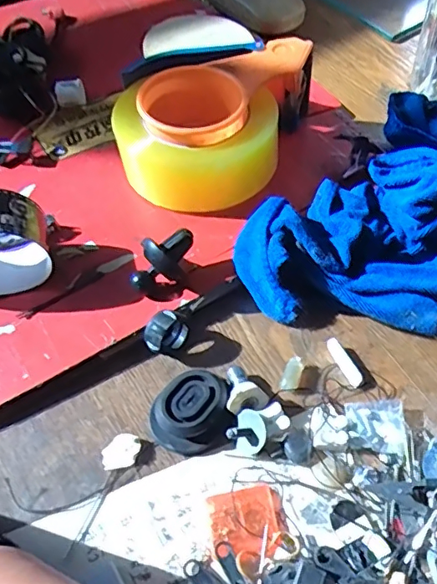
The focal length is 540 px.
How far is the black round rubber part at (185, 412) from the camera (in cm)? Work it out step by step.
Edges: (191, 369), (191, 455)
True span ≈ 5.0 cm
Apparent span = 455 - 369 = 86 px
Distance from the camera = focal length × true span / apparent span = 540 × 5.0 / 86 = 31.4 cm
